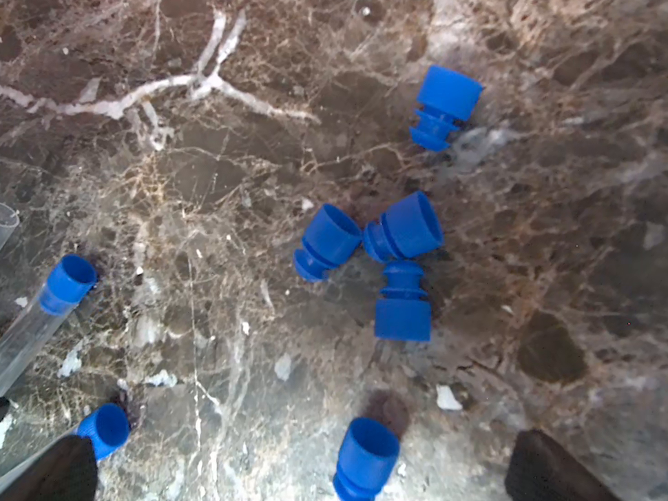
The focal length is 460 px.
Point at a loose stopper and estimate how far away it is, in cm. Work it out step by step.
Position in the image: (366, 463)
Endpoints: (338, 454), (390, 476)
Size in pixels = √((390 − 338)² + (476 − 454)²) = 56 px
Actual size ≈ 1.5 cm
Distance from the camera = focal length × actual size / size in pixels = 460 × 1.5 / 56 = 12.3 cm
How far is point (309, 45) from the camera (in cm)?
15.8
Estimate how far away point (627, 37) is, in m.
0.122
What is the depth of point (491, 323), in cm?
13.0
